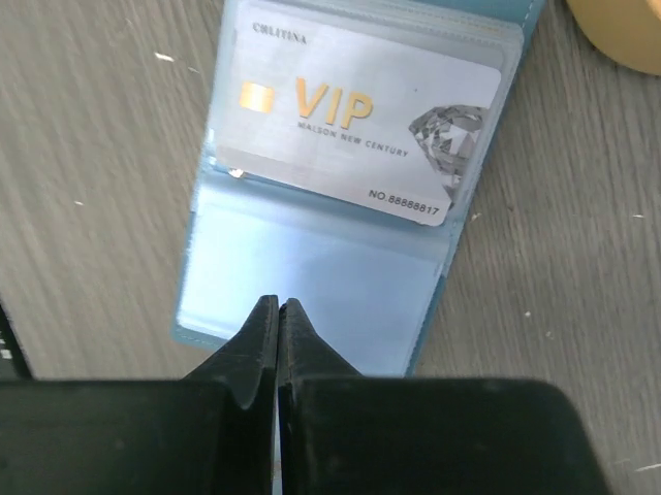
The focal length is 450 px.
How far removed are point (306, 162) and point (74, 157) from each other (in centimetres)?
10.1

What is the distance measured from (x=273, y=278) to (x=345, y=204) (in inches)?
1.60

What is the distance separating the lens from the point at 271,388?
0.254 ft

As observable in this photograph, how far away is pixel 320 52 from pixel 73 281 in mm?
145

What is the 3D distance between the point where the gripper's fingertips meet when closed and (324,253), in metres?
0.032

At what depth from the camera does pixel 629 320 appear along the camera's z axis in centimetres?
18.1

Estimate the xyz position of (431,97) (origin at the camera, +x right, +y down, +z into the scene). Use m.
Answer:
(0.032, -0.049, 0.148)

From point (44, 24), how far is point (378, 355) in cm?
18.7

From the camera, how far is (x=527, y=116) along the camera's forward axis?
0.165m

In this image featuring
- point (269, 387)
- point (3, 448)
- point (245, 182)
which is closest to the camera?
point (3, 448)

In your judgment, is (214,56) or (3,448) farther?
(214,56)

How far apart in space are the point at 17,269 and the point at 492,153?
0.687 feet

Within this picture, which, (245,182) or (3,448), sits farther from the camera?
(245,182)

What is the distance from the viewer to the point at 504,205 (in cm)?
17.3

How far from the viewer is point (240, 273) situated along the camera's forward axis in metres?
0.174

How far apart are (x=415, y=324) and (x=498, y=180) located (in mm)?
61

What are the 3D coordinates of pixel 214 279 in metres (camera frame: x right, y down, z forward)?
(-0.047, 0.013, 0.175)

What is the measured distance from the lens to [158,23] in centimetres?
16.4

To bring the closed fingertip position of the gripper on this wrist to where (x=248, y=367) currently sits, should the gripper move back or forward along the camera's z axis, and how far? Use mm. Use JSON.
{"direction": "back", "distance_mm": 63}

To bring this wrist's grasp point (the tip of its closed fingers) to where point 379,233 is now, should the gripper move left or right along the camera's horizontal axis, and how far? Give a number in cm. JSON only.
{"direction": "right", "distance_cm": 3.6}

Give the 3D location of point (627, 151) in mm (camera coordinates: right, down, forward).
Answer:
(103, -34, 166)

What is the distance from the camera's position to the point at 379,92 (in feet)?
0.490

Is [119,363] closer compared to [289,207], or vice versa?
[289,207]

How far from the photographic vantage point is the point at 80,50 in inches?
6.60

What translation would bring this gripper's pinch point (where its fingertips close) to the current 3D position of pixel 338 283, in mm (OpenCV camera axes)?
(21, -6, 25)

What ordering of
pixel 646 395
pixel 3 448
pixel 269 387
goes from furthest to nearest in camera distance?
pixel 646 395 → pixel 269 387 → pixel 3 448

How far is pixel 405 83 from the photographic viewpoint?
148 mm
